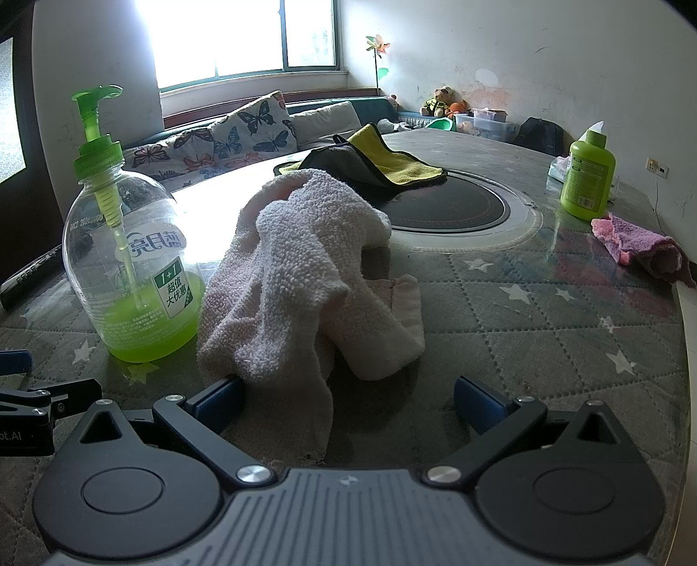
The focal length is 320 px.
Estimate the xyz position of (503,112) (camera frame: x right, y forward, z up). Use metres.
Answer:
(1.077, 1.790, 1.322)

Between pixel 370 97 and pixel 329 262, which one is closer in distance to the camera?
pixel 329 262

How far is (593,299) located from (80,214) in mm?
342

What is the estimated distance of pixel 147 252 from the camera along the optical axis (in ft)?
0.461

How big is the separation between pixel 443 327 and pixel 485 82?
8.221ft

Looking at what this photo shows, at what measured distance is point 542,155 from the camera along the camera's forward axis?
2.132 ft

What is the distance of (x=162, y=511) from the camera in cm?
4.1

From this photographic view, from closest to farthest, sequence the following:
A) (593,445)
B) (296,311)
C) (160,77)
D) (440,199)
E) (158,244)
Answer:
(593,445) < (296,311) < (158,244) < (440,199) < (160,77)

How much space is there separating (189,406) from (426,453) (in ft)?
0.314

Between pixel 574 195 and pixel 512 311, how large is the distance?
25.3 cm

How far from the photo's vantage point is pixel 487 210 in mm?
344

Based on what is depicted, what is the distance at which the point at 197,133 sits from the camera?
1418mm

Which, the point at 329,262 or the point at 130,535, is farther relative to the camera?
the point at 329,262

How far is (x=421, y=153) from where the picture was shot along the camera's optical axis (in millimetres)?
559

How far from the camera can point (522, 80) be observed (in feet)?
5.300

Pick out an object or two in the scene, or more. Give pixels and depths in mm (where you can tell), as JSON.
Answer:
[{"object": "pink towel", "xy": [305, 270], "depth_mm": 111}, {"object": "small purple-pink rag", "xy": [641, 248]}, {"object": "small green bottle", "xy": [586, 183], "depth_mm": 297}, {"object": "yellow-and-grey cloth", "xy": [375, 166]}, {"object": "dark round inset", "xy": [453, 209], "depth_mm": 343}]

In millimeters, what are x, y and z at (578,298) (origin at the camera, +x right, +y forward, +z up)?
(176, 203, 4)

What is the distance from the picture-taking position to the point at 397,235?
0.928 ft
